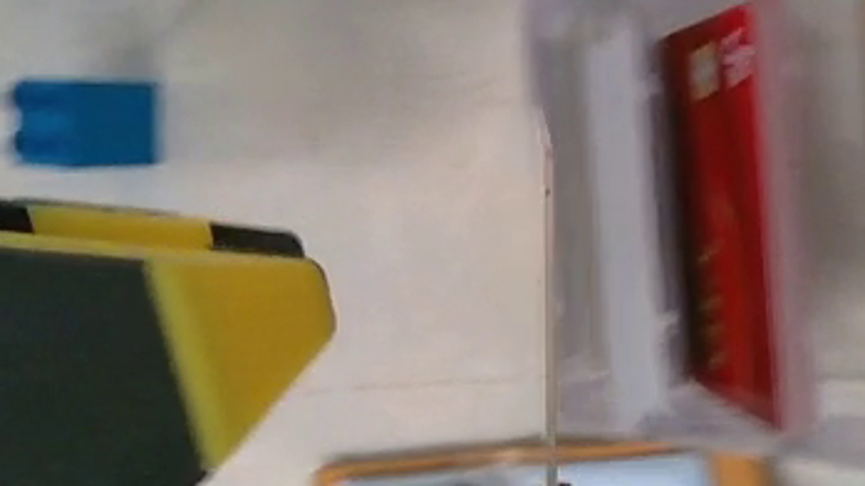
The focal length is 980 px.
**To set a block down between the blue cube at (x=83, y=120) and the red card at (x=724, y=212) in the image, which side of the blue cube at (x=83, y=120) should it go on, right or left?**
Right.

**In which direction, leftward or rightward from the camera, would a sideways sweep of the red card at (x=724, y=212) bring it into contact with the blue cube at (x=83, y=120)?**
Leftward.

**In a depth map where nearer surfaces are rendered brighter, which of the red card at (x=724, y=212) or the blue cube at (x=83, y=120) would appear darker?**
The blue cube.

